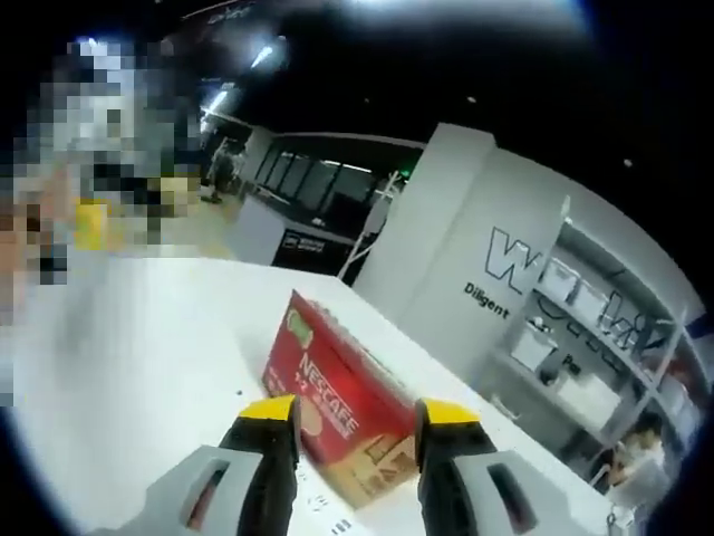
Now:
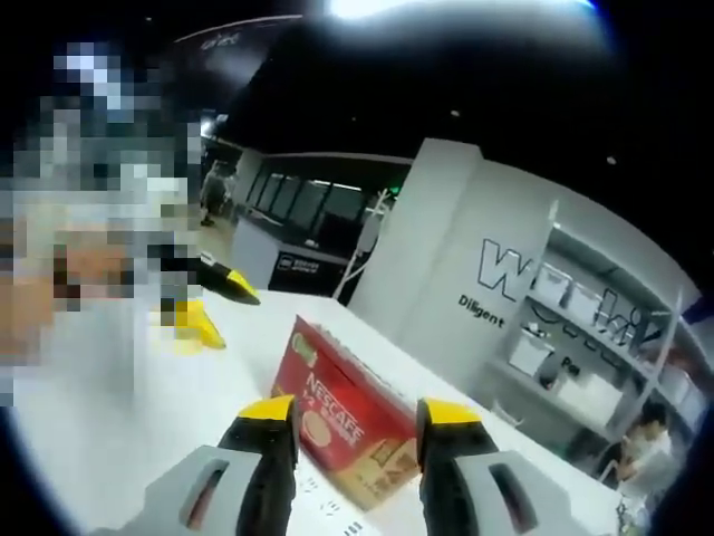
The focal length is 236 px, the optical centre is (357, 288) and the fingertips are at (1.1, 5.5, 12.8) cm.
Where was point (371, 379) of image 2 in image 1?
[370, 365]
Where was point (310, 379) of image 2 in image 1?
[304, 360]
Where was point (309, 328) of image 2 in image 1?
[306, 305]
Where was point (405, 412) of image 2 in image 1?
[404, 403]
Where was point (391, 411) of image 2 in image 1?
[389, 401]
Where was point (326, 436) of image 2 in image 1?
[318, 424]
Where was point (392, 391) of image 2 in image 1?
[391, 379]
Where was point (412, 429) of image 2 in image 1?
[411, 422]
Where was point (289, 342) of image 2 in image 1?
[284, 319]
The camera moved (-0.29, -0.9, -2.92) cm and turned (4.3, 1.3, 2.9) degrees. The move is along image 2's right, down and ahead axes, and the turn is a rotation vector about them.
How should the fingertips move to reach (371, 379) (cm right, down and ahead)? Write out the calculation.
Same point in image 1: (370, 365)
Lens distortion: small
Corrected for the turn = (370, 365) rotated by (-4.3, -1.3, -2.9) degrees = (369, 384)
Disparity in y = 384 - 379 = 5 px, too small to triangulate
Estimated depth: about 22.3 cm
Right of the camera: about 1.4 cm
Down from the camera: about 9.1 cm
From the fingertips = (right, down, depth) - fingertips = (1.4, 9.1, 22.3) - (1.1, 5.5, 12.8) = (0.3, 3.6, 9.5) cm
Is that point where the fingertips would close? no
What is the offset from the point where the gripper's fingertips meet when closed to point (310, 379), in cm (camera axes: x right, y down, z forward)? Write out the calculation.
Same point in image 1: (304, 360)
Lens distortion: small
Corrected for the turn = (304, 360) rotated by (-4.3, -1.3, -2.9) degrees = (301, 383)
Disparity in x = 301 - 310 = -9 px, too small to triangulate
Estimated depth: about 27.7 cm
Right of the camera: about -5.9 cm
Down from the camera: about 11.4 cm
From the fingertips = (right, down, depth) - fingertips = (-5.9, 11.4, 27.7) - (1.1, 5.5, 12.8) = (-7.0, 5.9, 14.9) cm
Is that point where the fingertips would close? no
